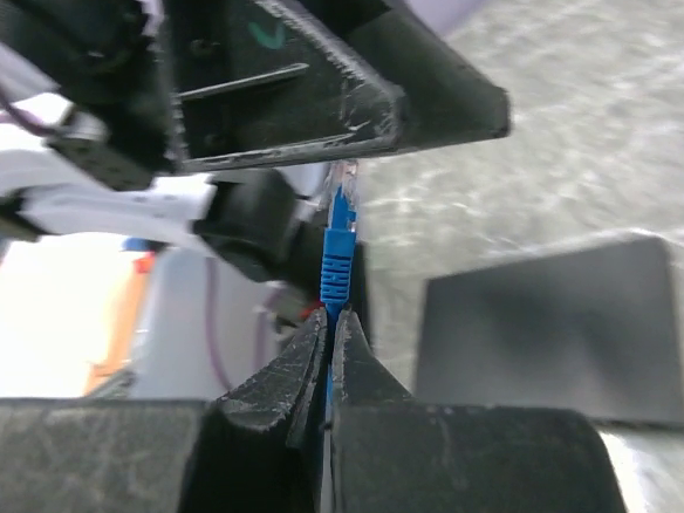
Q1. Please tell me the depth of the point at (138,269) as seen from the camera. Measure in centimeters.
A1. approx. 131.4 cm

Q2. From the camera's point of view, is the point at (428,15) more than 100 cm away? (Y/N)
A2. N

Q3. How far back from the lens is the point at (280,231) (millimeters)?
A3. approx. 394 mm

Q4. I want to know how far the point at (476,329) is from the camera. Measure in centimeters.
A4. approx. 30.4 cm

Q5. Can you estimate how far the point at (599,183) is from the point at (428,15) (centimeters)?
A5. approx. 35.5 cm

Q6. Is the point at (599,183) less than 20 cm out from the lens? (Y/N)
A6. N

